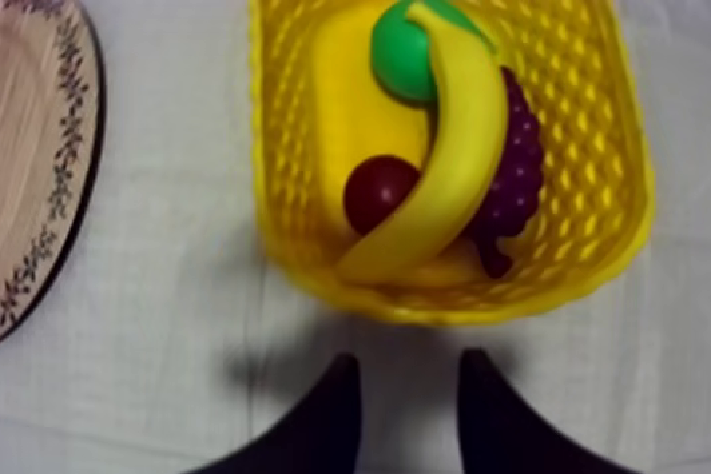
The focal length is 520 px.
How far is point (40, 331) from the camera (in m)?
0.27
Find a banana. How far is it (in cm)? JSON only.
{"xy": [441, 160], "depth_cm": 23.1}
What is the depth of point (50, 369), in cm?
26.8
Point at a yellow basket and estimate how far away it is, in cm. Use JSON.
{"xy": [301, 254], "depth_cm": 22.2}
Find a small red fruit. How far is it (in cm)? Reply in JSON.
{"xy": [378, 191], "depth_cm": 26.7}
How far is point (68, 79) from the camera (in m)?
0.27
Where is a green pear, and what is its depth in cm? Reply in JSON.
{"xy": [401, 54], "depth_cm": 26.9}
